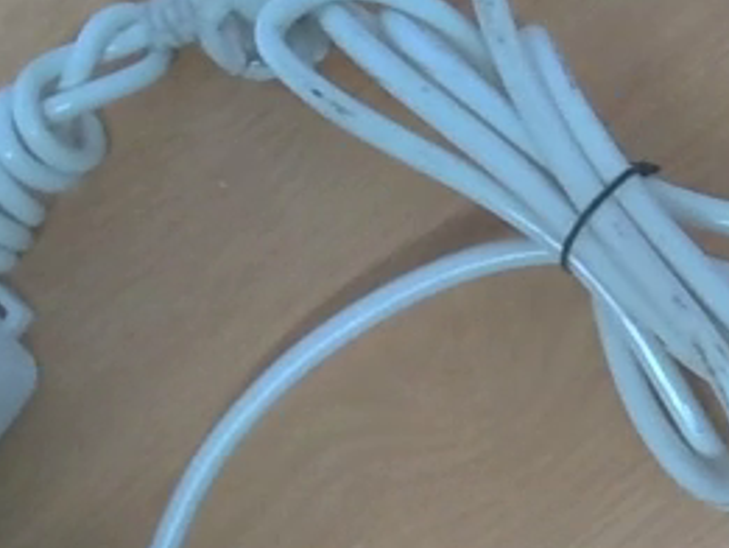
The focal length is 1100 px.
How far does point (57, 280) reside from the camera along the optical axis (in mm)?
314

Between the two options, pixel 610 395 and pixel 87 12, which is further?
pixel 87 12

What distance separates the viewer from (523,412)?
0.859 ft

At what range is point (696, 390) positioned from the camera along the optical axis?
0.241m

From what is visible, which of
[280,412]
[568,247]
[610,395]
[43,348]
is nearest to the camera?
[568,247]

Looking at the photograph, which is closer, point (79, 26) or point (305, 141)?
point (305, 141)

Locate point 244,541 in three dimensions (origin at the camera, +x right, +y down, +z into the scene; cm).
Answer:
(-3.0, 6.9, 28.2)

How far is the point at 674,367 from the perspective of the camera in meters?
0.237

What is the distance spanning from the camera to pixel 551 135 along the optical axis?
23.3 cm

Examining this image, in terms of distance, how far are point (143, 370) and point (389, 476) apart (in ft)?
0.243

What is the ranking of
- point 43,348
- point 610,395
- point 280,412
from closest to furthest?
point 610,395, point 280,412, point 43,348

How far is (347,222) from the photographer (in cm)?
28.6

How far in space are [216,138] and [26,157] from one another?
0.154 feet

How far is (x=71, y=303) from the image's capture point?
0.311 metres

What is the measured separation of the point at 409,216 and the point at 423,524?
3.02 inches

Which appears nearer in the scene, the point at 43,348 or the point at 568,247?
the point at 568,247

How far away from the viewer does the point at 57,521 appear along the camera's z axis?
0.302 m

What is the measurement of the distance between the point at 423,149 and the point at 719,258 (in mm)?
73

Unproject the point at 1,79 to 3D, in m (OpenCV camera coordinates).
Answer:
(-0.100, -0.053, 0.330)

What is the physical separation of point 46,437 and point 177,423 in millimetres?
40

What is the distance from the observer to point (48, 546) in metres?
0.302

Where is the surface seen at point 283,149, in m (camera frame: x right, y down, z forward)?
(-0.020, -0.031, 0.295)

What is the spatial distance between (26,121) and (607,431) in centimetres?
16.2
